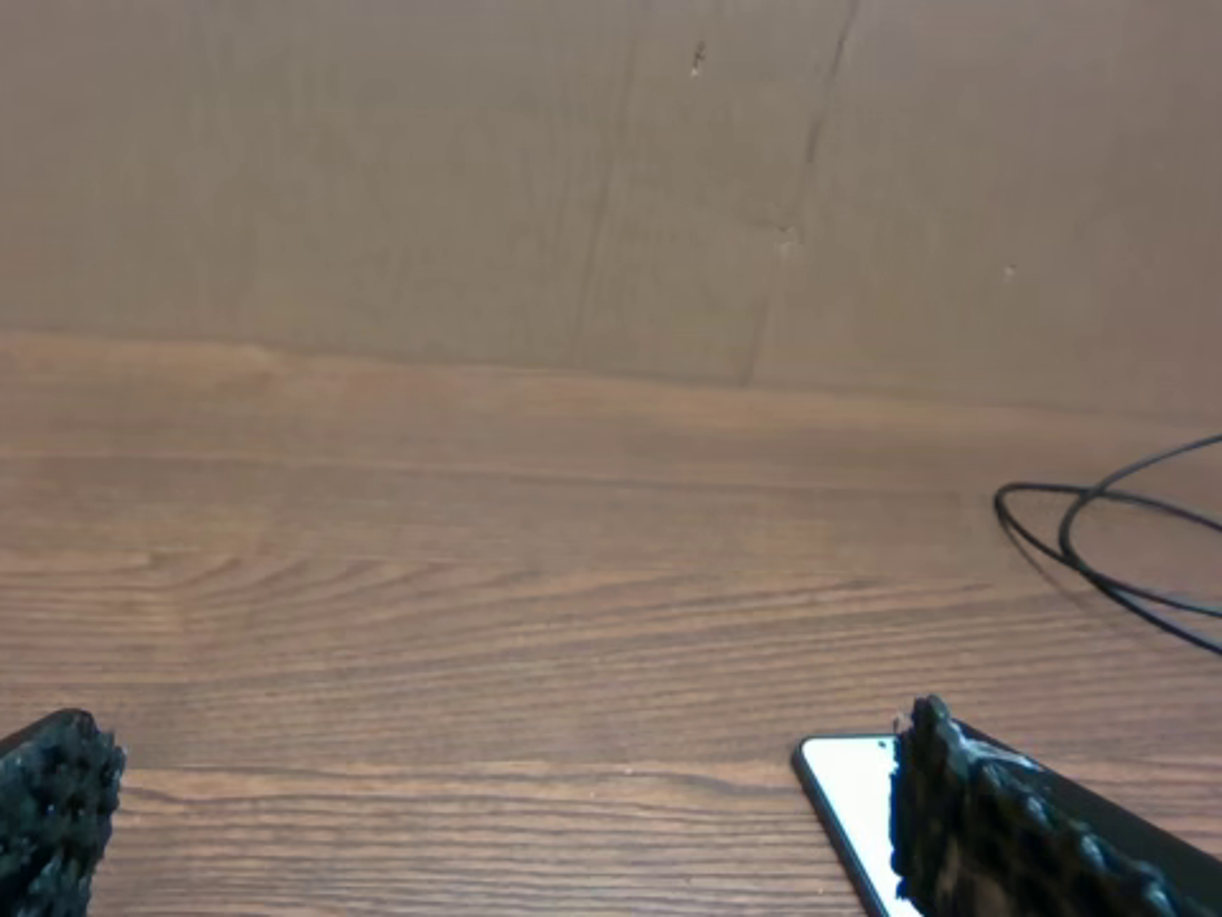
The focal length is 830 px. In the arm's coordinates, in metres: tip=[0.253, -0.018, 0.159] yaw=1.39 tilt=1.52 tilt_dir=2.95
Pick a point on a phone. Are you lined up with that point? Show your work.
Phone: pixel (846, 762)
Where the gripper would land if lowered straight down: below the picture
Offset right in the picture ≈ 0.158 m
Offset up in the picture ≈ 0.157 m
Picture right, in the arm's axes = (cos(yaw), sin(yaw)) = (cos(1.39), sin(1.39)) = (0.180, 0.984)
Picture up, in the arm's axes = (-sin(yaw), cos(yaw)) = (-0.984, 0.180)
Move = offset right · picture right + offset up · picture up = 0.158 · (0.180, 0.984) + 0.157 · (-0.984, 0.180) = (-0.126, 0.184) m
Goal = tip + move = (0.253, -0.018) + (-0.126, 0.184) = (0.127, 0.166) m
Distance to move = √((-0.126)² + 0.184²) = 0.223 m
Lined up (within 0.02 m)? 0.223 ≥ 0.02, so no
